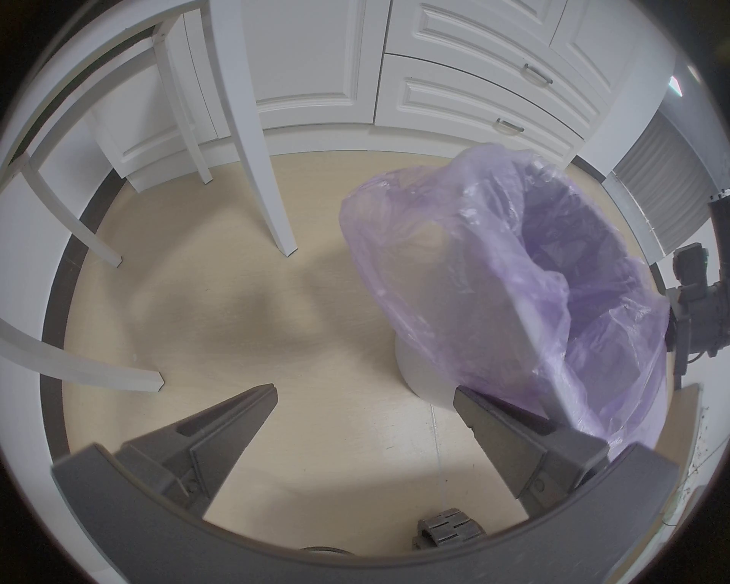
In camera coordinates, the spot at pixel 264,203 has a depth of 217 mm.
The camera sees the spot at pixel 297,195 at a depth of 393 mm.
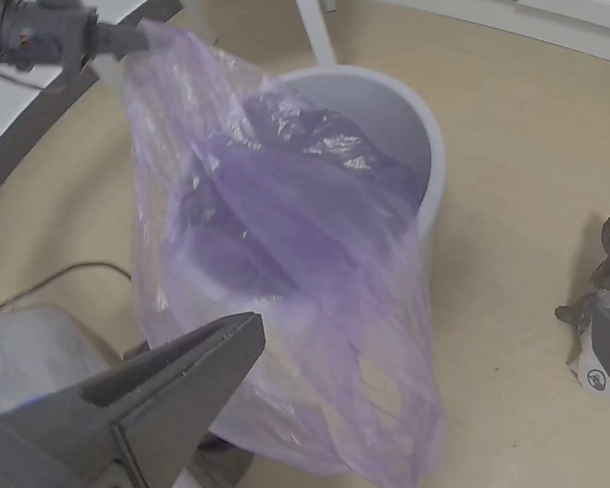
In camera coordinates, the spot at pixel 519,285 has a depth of 399 mm.
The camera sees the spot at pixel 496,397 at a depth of 367 mm.
